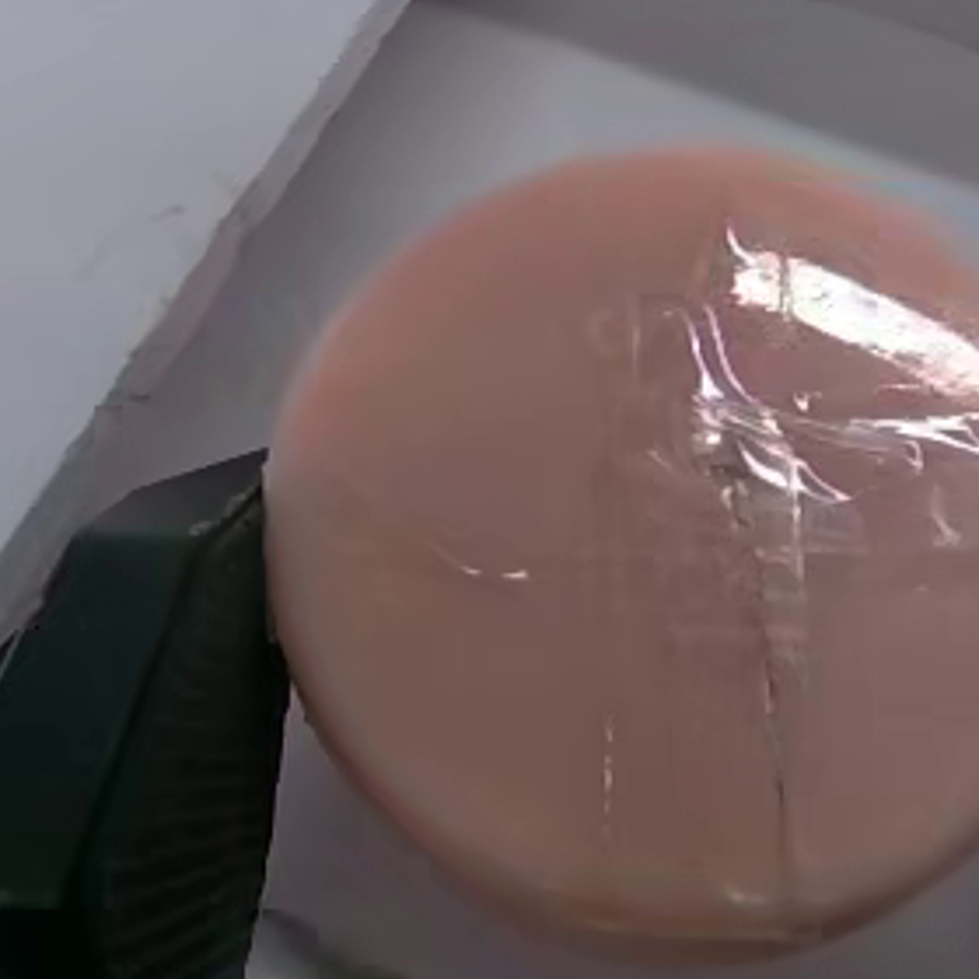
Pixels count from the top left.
Before I pick it up, is the round pink makeup sponge wider than 3 inches? Write 1 for yes and 0 for no.
0
